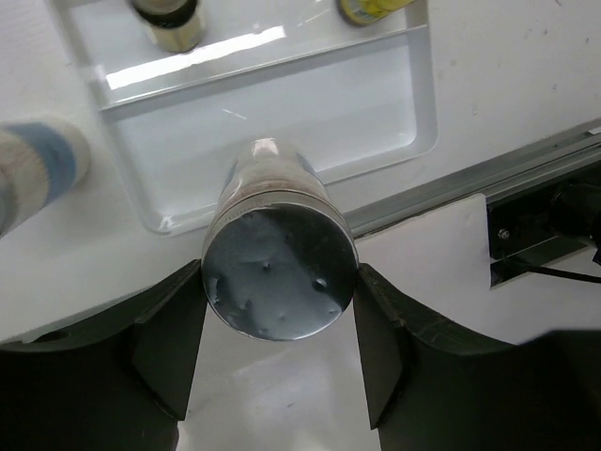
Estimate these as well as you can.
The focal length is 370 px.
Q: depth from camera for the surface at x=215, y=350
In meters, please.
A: 0.393 m
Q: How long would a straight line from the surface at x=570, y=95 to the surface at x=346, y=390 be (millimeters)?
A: 414 mm
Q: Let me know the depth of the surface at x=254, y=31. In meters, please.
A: 0.294 m
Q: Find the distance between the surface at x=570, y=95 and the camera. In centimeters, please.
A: 38.3 cm
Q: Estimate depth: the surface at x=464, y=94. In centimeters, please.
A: 35.7 cm
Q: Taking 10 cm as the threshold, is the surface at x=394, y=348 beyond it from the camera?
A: nope
